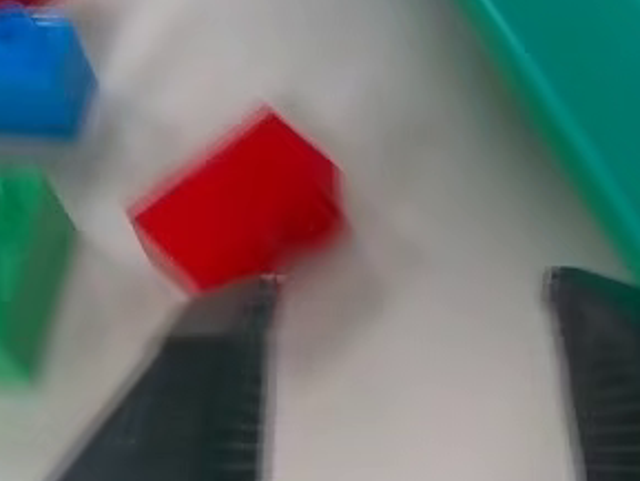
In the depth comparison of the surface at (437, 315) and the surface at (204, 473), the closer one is the surface at (204, 473).
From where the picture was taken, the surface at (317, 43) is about 19.6cm away.
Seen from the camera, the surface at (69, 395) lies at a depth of 16.1cm.
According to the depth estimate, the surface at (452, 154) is 17.7cm from the camera.
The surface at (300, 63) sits 19.4cm from the camera.
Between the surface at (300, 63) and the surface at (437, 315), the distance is 6.8cm.
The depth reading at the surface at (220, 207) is 16.0cm.
